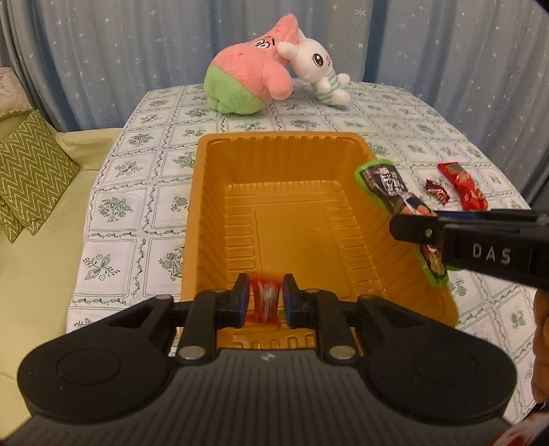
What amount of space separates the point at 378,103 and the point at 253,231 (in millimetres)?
489

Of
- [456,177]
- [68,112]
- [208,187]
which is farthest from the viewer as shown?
[68,112]

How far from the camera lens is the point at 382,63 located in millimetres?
663

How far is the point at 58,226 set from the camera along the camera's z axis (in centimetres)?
67.8

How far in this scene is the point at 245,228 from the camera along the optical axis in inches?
11.24

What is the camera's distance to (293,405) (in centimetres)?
4.3

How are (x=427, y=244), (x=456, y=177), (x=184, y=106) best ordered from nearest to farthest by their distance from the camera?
1. (x=427, y=244)
2. (x=456, y=177)
3. (x=184, y=106)

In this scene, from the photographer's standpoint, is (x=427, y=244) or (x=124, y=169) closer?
(x=427, y=244)

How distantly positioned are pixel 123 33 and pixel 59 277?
2.689 feet

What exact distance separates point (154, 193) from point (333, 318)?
11.76 inches

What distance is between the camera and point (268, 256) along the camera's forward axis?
26.3cm

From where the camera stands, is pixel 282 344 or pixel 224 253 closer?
pixel 282 344

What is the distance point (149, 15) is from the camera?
55.3 cm

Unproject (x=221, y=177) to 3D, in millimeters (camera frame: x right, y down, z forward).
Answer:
(-57, -50, 313)

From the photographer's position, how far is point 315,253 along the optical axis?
266mm

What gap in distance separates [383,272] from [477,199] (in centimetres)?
23.3

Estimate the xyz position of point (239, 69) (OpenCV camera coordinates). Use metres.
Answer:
(-0.047, -0.253, 0.384)

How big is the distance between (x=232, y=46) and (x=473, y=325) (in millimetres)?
566

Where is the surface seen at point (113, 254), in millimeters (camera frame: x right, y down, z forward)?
(-174, 42, 251)

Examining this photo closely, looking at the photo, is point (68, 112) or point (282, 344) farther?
point (68, 112)

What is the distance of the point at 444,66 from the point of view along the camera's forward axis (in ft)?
2.011

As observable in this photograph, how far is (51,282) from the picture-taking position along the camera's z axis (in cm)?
54.8

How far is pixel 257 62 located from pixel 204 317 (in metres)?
0.429
